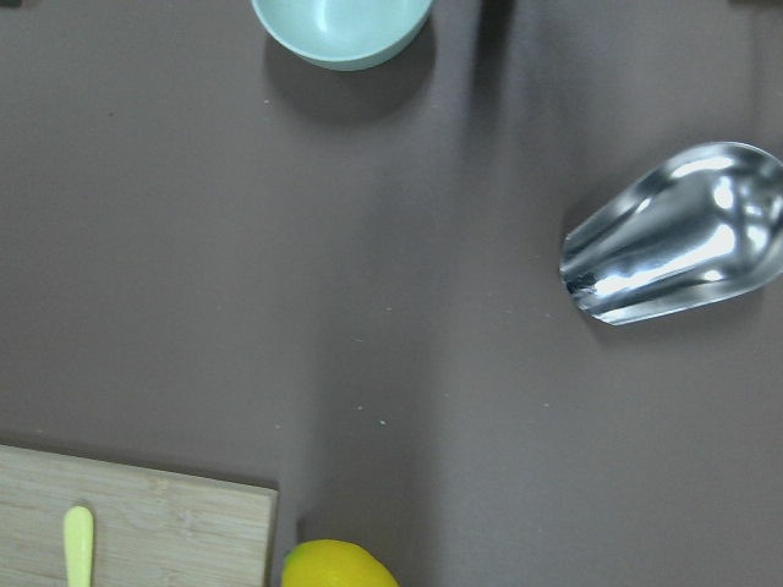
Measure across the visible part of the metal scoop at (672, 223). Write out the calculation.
Real size ≈ 9.5 cm
Edge pixels: (657, 167), (694, 306)
Size in pixels = sqrt((694 - 657)^2 + (306 - 167)^2) = 144 px
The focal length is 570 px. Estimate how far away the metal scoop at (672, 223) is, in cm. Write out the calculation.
Depth = focal length * real size / size in pixels = 570 * 9.5 / 144 = 37.6 cm
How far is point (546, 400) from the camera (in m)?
0.406
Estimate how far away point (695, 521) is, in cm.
38.8
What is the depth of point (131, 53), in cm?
46.7
